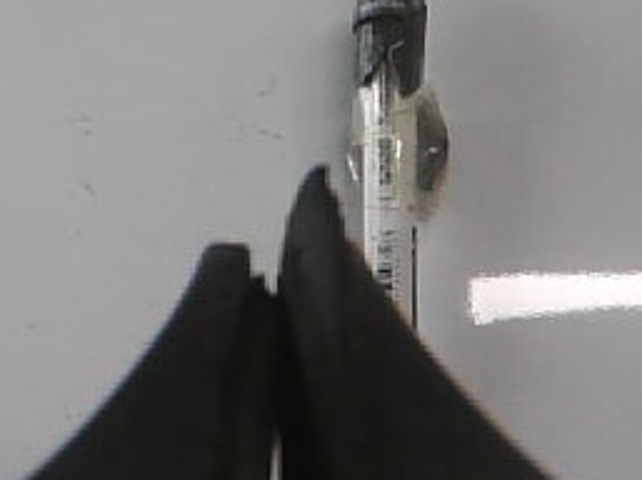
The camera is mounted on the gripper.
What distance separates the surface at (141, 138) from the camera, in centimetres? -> 37.1 centimeters
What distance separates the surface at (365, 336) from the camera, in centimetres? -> 9.5 centimeters
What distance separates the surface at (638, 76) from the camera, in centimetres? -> 36.6 centimeters
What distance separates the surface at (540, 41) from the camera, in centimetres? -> 36.9 centimeters
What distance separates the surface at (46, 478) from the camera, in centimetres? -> 7.5 centimeters
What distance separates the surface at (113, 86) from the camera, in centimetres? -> 37.4 centimeters
